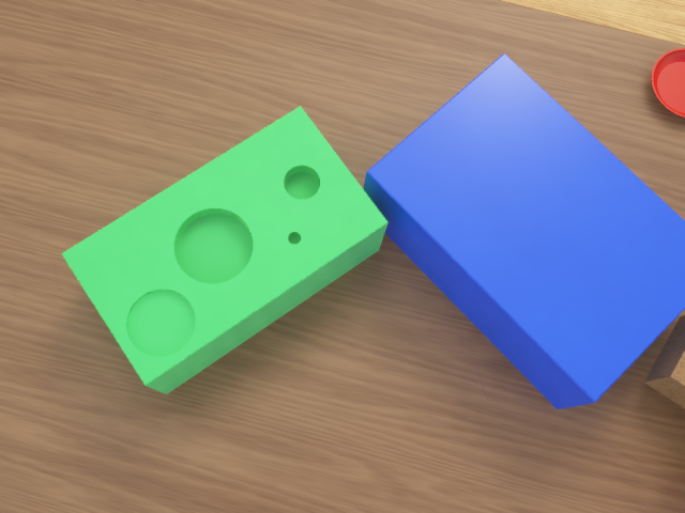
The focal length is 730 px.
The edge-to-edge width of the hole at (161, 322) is 0.039 m.
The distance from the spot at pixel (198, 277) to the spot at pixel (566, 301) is 0.216 m.
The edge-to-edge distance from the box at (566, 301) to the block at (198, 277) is 0.007 m.
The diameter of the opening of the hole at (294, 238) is 0.008 m.
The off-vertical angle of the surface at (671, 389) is 0°.
